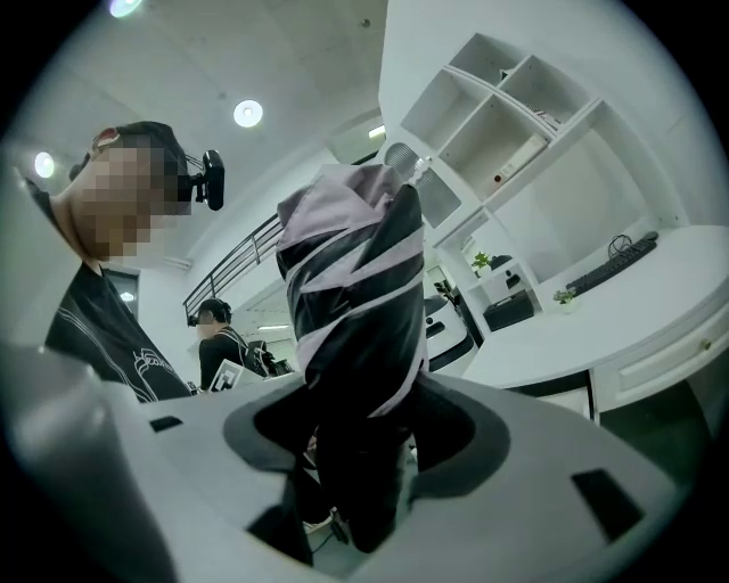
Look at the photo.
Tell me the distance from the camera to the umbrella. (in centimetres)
approximately 8.0 centimetres

